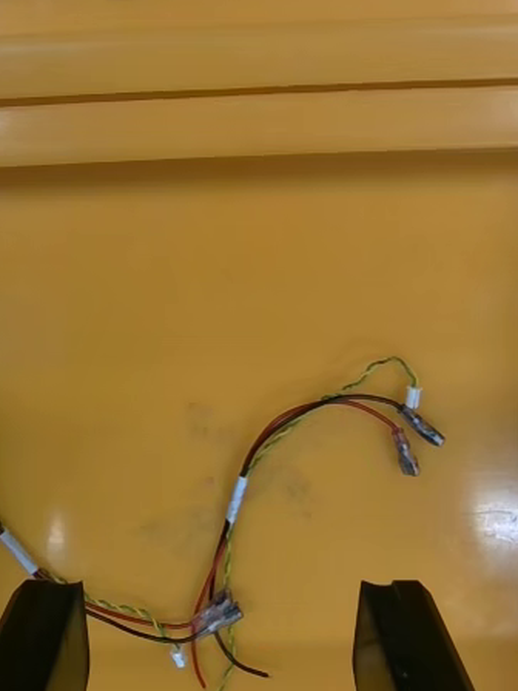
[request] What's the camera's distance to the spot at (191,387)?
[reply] Estimated at 25 centimeters.
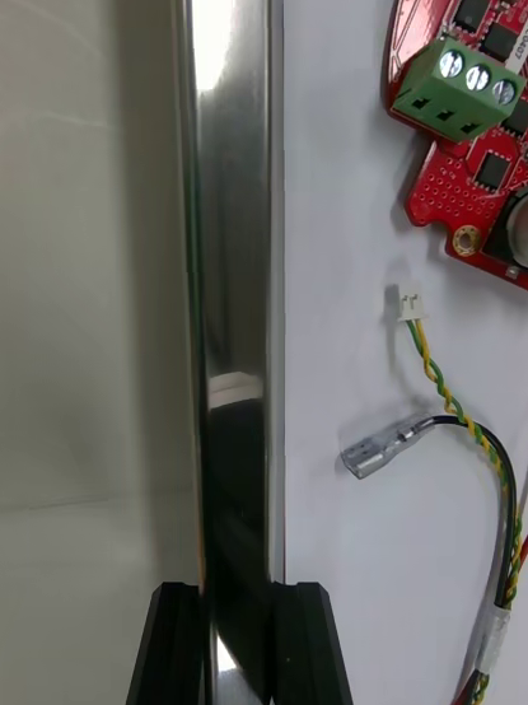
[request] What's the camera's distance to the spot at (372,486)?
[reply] Estimated at 13 centimeters.
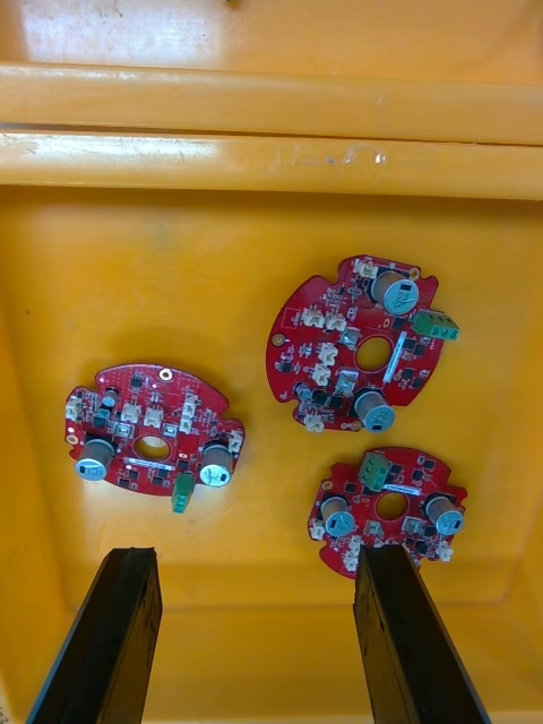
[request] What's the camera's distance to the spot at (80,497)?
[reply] Estimated at 26 centimeters.
